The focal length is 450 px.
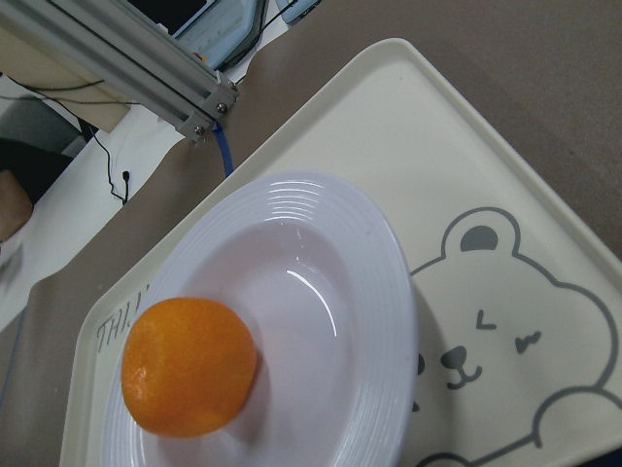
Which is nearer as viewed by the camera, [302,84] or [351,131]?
[351,131]

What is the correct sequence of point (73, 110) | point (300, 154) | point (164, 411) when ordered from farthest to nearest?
point (73, 110)
point (300, 154)
point (164, 411)

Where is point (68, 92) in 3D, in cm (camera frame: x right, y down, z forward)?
(-52.8, -30.2, 97.3)

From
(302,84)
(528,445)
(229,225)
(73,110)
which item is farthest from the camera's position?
(73,110)

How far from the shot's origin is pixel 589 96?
0.20 meters

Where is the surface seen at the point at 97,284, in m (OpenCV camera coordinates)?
(-0.224, 0.055, 0.470)

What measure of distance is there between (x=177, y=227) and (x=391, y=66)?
0.696 feet

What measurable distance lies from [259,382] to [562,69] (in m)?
0.22

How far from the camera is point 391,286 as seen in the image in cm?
16.8

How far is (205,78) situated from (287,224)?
0.774ft

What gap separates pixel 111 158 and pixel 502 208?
0.94 meters

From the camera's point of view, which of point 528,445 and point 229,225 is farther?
point 229,225

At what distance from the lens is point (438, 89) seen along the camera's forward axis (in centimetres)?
26.0

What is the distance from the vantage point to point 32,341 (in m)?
0.52

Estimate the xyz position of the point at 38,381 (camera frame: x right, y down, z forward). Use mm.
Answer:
(-283, 155, 463)

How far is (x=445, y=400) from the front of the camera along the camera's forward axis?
0.18 metres

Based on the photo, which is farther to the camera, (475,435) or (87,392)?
(87,392)

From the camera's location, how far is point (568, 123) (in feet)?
0.66

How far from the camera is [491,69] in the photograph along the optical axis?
0.804 ft

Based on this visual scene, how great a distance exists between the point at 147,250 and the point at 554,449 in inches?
14.56

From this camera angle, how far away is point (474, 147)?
229mm

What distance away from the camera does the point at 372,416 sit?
152 mm

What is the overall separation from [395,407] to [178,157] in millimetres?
386
